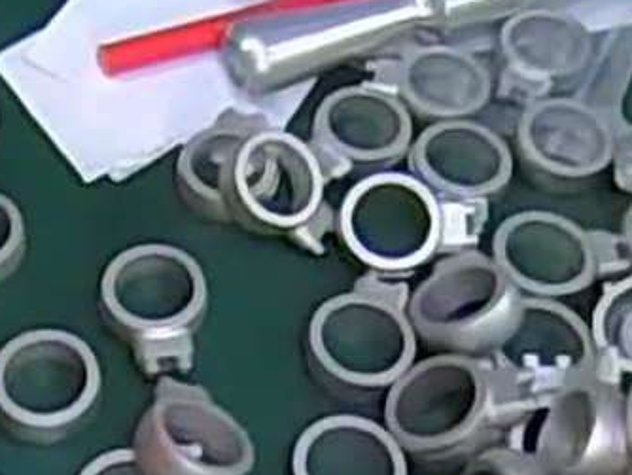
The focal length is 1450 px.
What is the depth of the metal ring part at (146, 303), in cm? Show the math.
Endpoints: (153, 243), (153, 379)
Real size: about 3.3 cm
Apparent size = 379 - 243 = 136 px
Distance from the camera = focal length * real size / apparent size = 1450 * 3.3 / 136 = 35.2 cm
